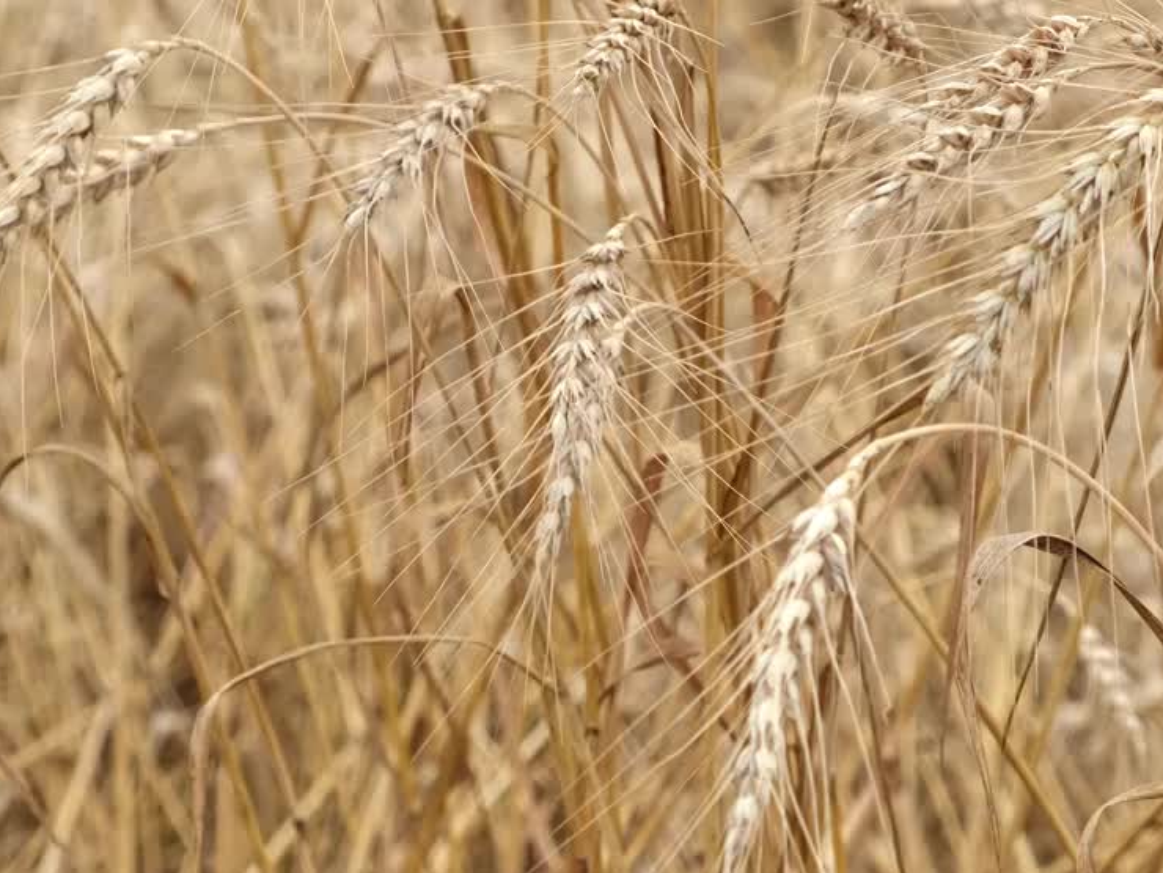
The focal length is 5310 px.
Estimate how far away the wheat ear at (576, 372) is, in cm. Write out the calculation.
Opposite edges: (612, 228), (541, 568)
Real span ≈ 7.5 cm
Apparent span = √((612 - 541)² + (568 - 228)²) = 347 px
Distance from the camera = focal length · real span / apparent span = 5310 · 7.5 / 347 = 114.8 cm
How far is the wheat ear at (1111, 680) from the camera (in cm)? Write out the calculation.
Opposite edges: (1085, 625), (1143, 751)
Real span ≈ 3.6 cm
Apparent span = √((1143 - 1085)² + (751 - 625)²) = 139 px
Distance from the camera = focal length · real span / apparent span = 5310 · 3.6 / 139 = 137.5 cm
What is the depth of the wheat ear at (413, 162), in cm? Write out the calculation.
Opposite edges: (342, 225), (497, 85)
Real span ≈ 4.7 cm
Apparent span = √((497 - 342)² + (225 - 85)²) = 209 px
Distance from the camera = focal length · real span / apparent span = 5310 · 4.7 / 209 = 119.4 cm
